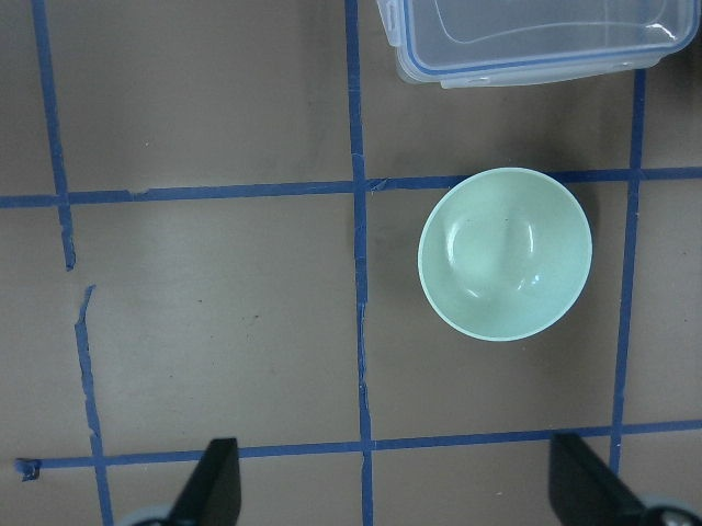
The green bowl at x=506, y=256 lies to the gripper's right.
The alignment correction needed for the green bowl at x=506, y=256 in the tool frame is 12 centimetres right and 3 centimetres up.
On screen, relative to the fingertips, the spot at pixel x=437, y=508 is lower.
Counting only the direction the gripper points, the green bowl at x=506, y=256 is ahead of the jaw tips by 29 centimetres.
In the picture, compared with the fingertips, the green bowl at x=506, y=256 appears higher.
